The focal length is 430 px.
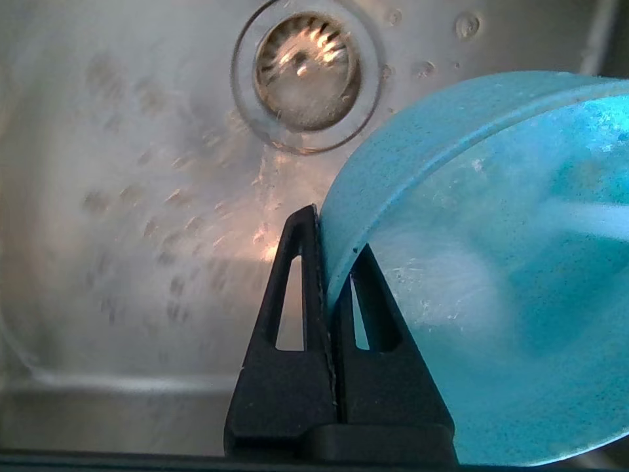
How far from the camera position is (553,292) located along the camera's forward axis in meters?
0.186

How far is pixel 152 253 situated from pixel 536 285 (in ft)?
0.860

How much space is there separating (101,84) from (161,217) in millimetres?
104

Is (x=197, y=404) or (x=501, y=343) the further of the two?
(x=197, y=404)

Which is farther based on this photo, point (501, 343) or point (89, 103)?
point (89, 103)

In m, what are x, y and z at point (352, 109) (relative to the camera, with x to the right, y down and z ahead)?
(0.029, -0.100, 0.340)

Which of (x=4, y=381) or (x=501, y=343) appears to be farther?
(x=4, y=381)

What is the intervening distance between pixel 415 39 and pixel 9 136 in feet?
0.985

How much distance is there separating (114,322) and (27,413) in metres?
0.094

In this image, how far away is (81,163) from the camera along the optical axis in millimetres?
297

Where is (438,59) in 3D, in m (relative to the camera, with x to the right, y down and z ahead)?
(0.093, -0.134, 0.333)

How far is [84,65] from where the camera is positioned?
0.282 m

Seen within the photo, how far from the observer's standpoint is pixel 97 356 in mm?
335

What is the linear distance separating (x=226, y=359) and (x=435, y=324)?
9.18 inches

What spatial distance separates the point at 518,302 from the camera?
189 mm

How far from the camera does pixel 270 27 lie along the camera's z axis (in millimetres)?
305

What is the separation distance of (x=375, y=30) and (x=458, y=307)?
224 mm

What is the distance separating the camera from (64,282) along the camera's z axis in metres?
0.314

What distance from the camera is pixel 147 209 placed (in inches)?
12.50

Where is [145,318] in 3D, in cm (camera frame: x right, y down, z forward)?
(-13.9, 6.8, 33.8)

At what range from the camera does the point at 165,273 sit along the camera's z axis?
33.4cm
